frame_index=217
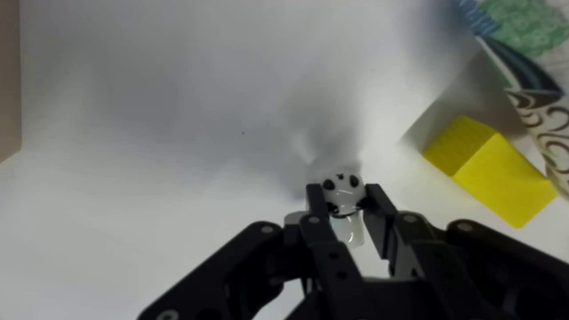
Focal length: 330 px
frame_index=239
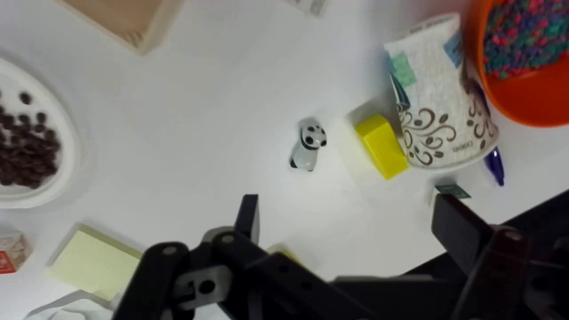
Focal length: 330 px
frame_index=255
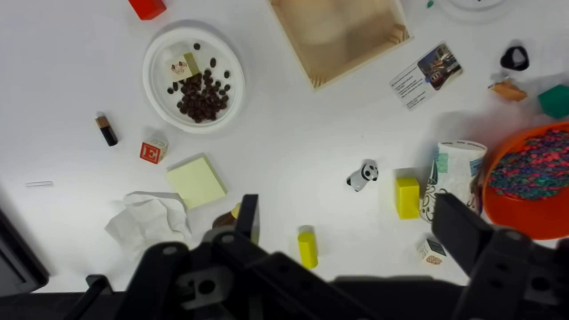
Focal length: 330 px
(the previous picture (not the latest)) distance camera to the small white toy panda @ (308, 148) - 348 millimetres
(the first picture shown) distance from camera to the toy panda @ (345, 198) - 157 millimetres
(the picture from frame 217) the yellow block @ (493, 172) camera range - 157 millimetres
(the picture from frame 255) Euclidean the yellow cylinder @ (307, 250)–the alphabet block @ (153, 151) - 304 millimetres
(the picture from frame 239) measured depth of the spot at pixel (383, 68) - 320 millimetres
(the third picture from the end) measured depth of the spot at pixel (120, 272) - 189 millimetres
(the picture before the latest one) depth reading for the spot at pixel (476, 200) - 414 millimetres
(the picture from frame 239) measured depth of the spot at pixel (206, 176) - 353 millimetres
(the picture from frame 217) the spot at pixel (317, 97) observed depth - 160 millimetres
